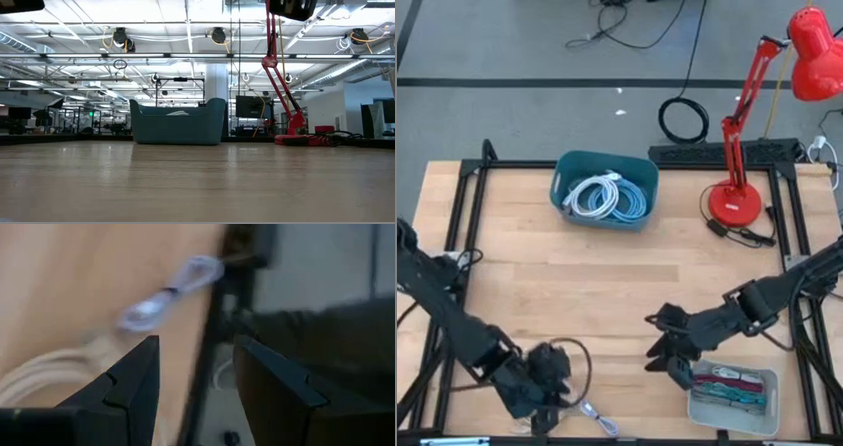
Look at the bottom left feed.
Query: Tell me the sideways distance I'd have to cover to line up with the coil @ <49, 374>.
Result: 9.2 cm left
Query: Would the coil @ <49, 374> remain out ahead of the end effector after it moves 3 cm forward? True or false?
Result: true
